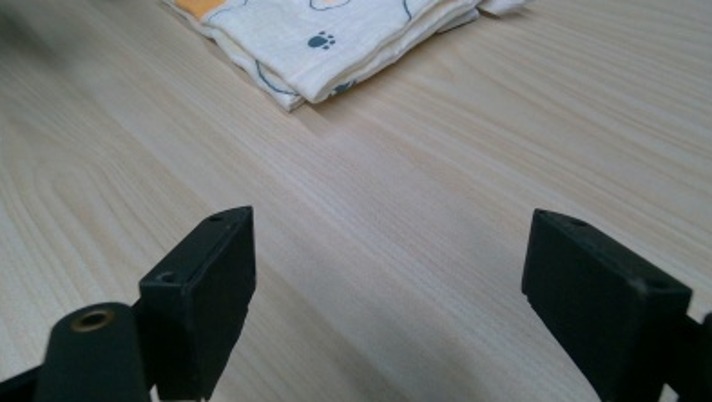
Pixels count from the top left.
distance camera point (424, 124)
(in cm) Answer in a sentence.
I'd say 18.4 cm.

Point (406, 53) or point (225, 134): which one is farther away from the camera? Answer in a sentence.
Point (406, 53) lies farther out.

Point (444, 26) is less than 37 cm from camera, true? Yes or no?
yes

What's the distance from my viewpoint to point (122, 105), in cm? Tell me briefly.
Roughly 19.3 cm.

How far from the camera would you say point (104, 53) is, in cm? Answer in a sentence.
Its depth is about 21.6 cm.

Report the depth value at point (602, 24). (in cm) Tell me briefly.
Roughly 22.6 cm.

